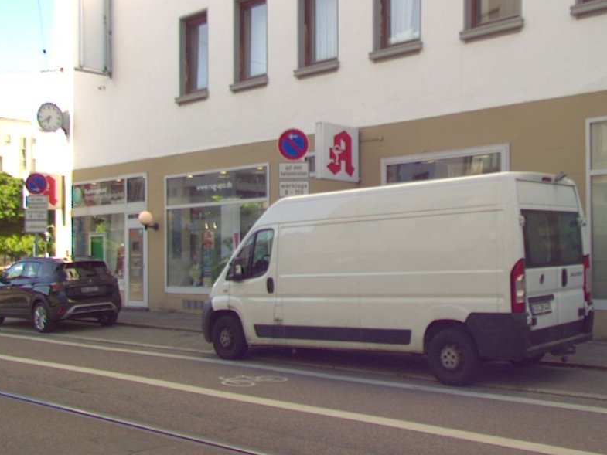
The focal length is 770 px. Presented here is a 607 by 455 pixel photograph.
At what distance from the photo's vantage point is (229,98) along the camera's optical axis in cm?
1825

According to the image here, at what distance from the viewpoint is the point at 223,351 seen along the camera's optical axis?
1185 centimetres

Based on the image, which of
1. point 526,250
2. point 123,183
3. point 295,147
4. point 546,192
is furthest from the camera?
point 123,183

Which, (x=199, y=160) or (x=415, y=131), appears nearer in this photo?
(x=415, y=131)

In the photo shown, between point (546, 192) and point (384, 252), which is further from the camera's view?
point (384, 252)

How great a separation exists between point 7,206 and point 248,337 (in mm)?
19101

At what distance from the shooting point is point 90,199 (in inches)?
936

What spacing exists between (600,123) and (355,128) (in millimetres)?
5038

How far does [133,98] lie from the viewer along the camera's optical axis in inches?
831

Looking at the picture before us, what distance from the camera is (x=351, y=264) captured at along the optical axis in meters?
10.1

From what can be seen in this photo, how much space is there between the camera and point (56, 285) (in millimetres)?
16531

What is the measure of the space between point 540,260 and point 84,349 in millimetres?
8585

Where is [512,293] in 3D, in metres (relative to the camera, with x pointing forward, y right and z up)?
(8.53, 2.35, -0.72)

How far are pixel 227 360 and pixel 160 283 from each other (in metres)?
8.60

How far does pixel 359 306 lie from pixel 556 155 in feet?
15.4

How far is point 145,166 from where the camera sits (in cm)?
2050

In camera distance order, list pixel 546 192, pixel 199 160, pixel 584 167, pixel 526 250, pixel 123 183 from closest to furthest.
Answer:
pixel 526 250 → pixel 546 192 → pixel 584 167 → pixel 199 160 → pixel 123 183

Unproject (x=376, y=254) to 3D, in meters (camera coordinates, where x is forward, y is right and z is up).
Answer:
(9.85, 0.94, -0.34)

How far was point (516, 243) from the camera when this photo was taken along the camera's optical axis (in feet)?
28.0

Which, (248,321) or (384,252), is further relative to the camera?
(248,321)

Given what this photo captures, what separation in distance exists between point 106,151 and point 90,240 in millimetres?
3033

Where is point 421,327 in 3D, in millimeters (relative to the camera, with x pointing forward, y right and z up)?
(9368, 1460, -1186)

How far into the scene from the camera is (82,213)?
2264cm
